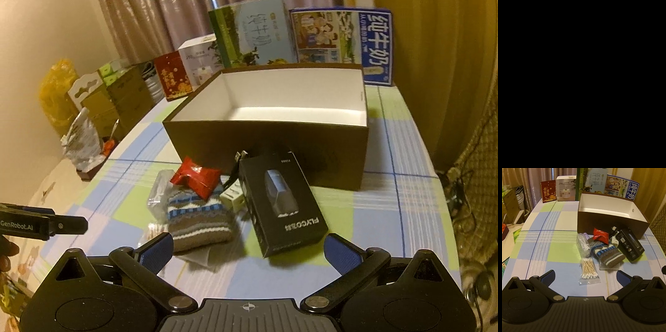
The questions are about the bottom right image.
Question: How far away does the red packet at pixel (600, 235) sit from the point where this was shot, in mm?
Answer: 339 mm.

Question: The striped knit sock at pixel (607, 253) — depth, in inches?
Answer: Roughly 12.4 in from the viewpoint.

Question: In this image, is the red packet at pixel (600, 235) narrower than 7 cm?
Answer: yes

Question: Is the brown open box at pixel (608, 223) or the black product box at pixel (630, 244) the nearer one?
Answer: The black product box.

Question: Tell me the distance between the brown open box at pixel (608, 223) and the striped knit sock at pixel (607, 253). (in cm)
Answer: The distance is about 14.5 cm.

